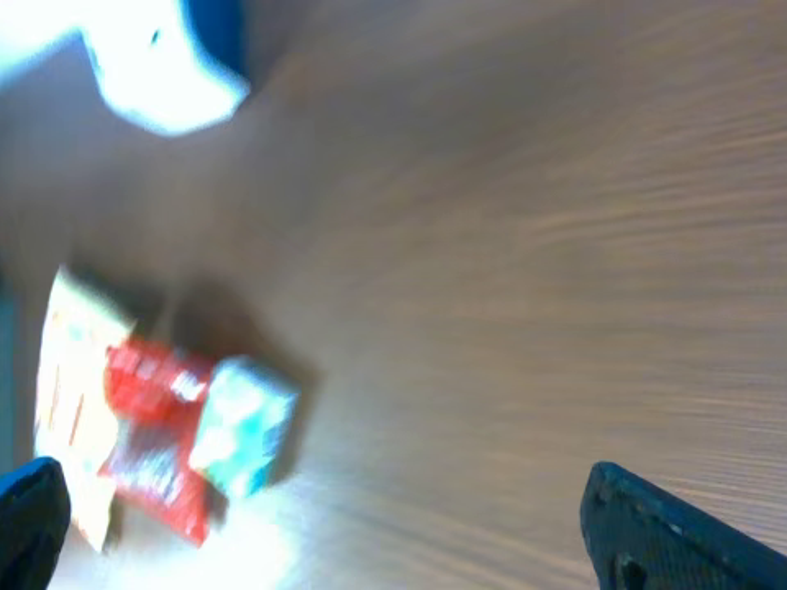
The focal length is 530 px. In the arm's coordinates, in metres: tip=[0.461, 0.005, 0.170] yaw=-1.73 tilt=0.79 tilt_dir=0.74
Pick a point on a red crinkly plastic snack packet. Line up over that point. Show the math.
Red crinkly plastic snack packet: pixel (158, 379)
Spot straight below the gripper: (573, 383)
Offset right in the image ~ -0.269 m
Offset up in the image ~ -0.018 m
Image right, in the arm's axes = (cos(yaw), sin(yaw)) = (cos(-1.73), sin(-1.73)) = (-0.159, -0.987)
Image up, in the arm's axes = (-sin(yaw), cos(yaw)) = (0.987, -0.159)
Move = offset right * image right + offset up * image up = -0.269 * (-0.159, -0.987) + (-0.018) * (0.987, -0.159) = (0.025, 0.268) m
Goal = tip + move = (0.461, 0.005) + (0.025, 0.268) = (0.486, 0.273) m
Length of the move = sqrt(0.025**2 + 0.268**2) = 0.269 m
Lined up already (within 0.02 m)? 0.269 >= 0.02, so no
